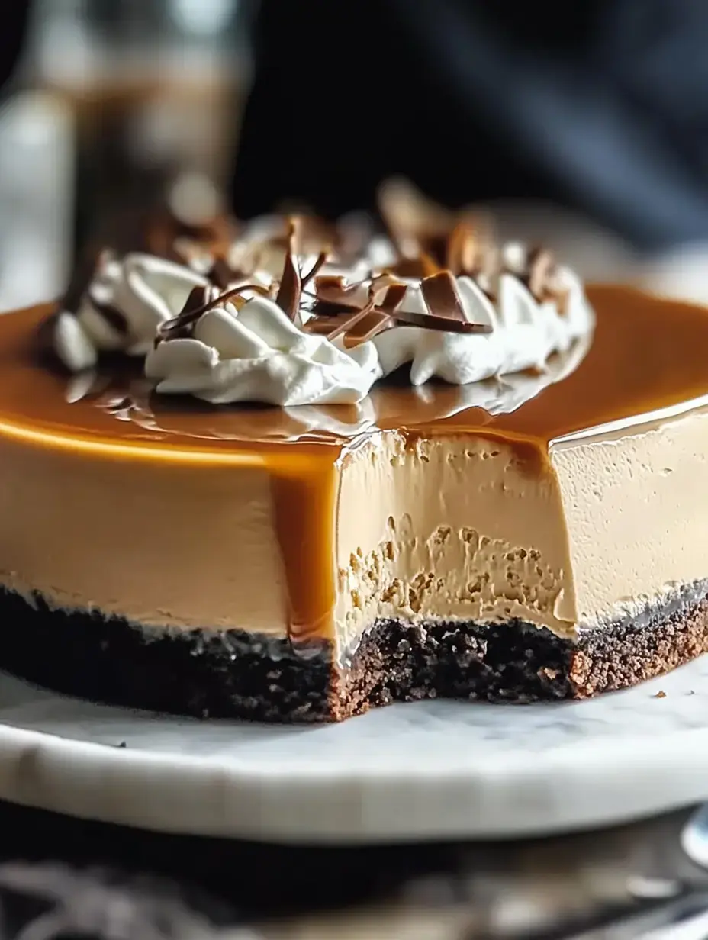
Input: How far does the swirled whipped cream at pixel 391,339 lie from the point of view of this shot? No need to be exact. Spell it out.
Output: Forty-nine centimetres
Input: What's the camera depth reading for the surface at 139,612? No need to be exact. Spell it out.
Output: Forty-six centimetres
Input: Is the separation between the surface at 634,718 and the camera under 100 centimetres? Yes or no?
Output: Yes
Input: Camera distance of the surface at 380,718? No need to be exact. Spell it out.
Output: Forty-six centimetres
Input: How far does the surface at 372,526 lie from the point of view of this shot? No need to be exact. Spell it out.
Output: Forty-six centimetres
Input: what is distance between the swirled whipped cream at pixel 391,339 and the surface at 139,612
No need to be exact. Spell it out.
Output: Ten centimetres
